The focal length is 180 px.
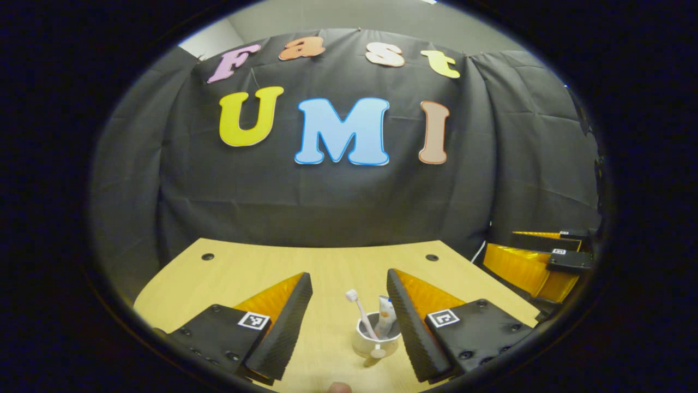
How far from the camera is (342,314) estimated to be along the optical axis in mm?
353

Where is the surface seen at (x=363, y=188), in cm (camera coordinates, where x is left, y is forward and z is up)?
(-6.0, 69.0, 6.3)

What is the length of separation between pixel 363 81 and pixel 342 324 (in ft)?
3.092

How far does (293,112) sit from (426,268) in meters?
0.861

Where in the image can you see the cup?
[374, 345]

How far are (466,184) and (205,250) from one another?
1.216 metres

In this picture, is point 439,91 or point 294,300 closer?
point 294,300

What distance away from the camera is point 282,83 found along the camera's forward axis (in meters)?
0.541

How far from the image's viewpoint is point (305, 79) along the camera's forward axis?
55.3cm

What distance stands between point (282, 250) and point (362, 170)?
0.490 metres

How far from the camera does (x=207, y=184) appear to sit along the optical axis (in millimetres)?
621

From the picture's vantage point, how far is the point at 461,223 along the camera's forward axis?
2.410ft

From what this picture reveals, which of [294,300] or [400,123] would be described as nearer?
[294,300]

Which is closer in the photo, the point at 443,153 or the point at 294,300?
the point at 294,300

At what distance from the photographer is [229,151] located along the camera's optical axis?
0.601 meters

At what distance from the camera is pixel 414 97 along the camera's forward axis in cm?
58.2

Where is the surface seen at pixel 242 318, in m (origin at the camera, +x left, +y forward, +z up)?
(0.056, 0.059, -0.070)

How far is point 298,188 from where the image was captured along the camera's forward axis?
671 mm
